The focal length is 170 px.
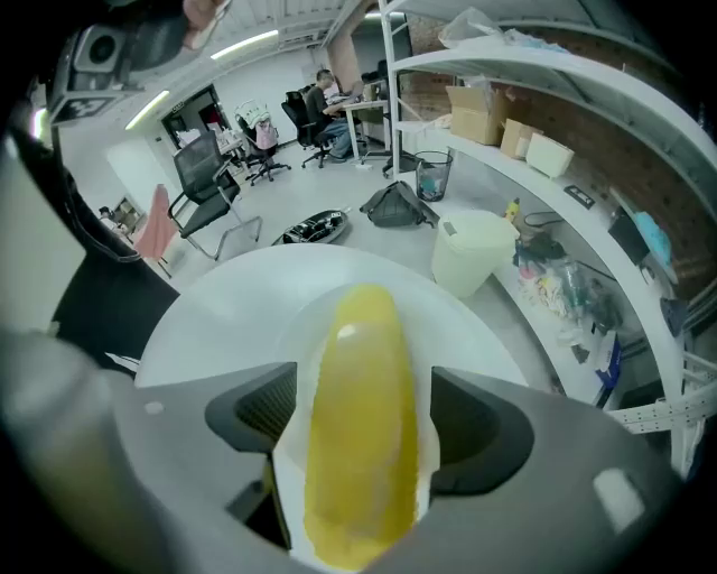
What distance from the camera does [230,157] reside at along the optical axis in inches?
94.84

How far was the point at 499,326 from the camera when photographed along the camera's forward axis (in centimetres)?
67.9

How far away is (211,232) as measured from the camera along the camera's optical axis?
5.064 ft

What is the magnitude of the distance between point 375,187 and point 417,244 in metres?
0.859

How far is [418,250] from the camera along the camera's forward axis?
101.0cm

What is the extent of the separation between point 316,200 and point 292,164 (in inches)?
65.45

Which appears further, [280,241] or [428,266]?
[280,241]

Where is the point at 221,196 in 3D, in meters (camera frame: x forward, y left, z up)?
(1.027, 1.116, 0.697)

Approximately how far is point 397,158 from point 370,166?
752 millimetres

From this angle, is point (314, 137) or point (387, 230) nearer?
point (387, 230)

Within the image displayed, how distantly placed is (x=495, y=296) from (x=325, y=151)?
2.732 metres

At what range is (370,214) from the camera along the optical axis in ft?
3.873

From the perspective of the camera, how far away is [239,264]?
181mm

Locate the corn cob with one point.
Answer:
(361, 375)

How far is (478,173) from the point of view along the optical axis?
106.2 centimetres

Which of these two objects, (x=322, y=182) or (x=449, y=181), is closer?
(x=449, y=181)

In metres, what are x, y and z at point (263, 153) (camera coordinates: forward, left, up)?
(1.779, 1.338, 1.799)

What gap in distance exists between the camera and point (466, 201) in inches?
36.78
